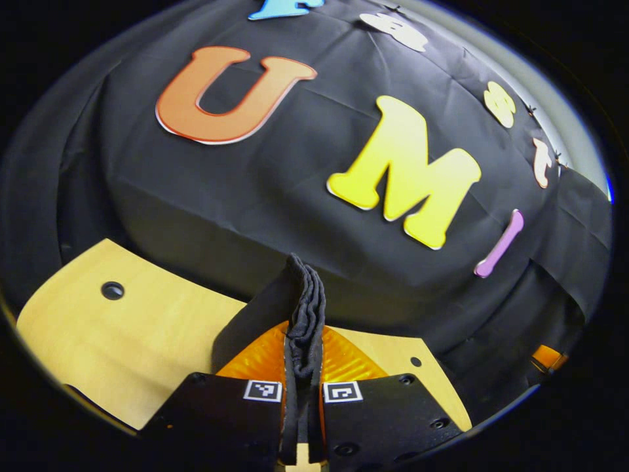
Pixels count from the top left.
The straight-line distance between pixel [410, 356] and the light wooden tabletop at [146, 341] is 702 millimetres.
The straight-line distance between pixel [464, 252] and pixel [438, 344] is 577 millimetres.
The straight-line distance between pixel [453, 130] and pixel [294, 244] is 510 millimetres.
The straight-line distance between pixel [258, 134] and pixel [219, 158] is 88 millimetres.
